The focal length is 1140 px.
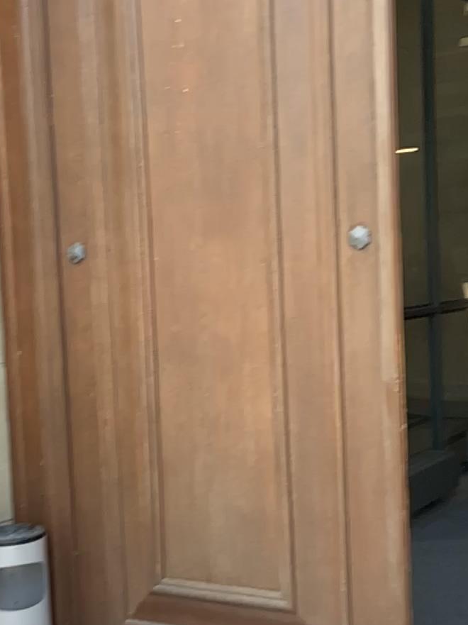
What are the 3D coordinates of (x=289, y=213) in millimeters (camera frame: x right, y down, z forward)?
(153, -269, 3124)

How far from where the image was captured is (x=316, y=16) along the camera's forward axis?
3.04 m

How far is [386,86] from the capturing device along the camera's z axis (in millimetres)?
2981

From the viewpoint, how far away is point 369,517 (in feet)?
9.98

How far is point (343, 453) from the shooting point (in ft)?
10.1

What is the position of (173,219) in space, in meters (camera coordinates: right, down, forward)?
(-0.18, -0.27, 3.34)

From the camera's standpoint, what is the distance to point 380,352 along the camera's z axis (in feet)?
9.92

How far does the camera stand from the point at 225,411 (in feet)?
10.7

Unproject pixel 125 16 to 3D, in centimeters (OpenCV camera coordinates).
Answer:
(-32, -87, 337)

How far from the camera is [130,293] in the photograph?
3.42m

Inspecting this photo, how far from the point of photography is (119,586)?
3.49m

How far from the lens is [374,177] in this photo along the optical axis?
301 cm
